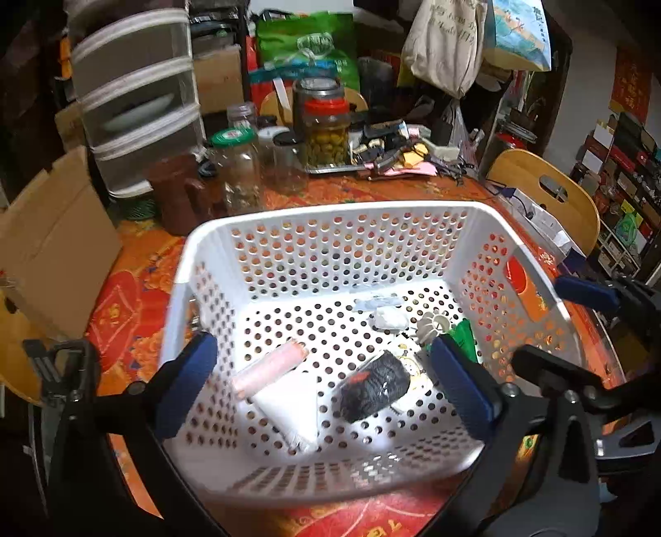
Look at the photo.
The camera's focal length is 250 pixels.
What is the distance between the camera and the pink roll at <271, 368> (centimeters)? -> roughly 22.5 cm
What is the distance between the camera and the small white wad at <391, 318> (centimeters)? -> roughly 27.0 cm
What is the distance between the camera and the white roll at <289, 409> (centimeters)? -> roughly 20.6 cm
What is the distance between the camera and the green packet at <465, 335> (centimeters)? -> roughly 23.8 cm
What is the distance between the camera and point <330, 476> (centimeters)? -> roughly 13.3 cm
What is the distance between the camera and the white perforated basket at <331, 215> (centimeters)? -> roughly 23.2 cm
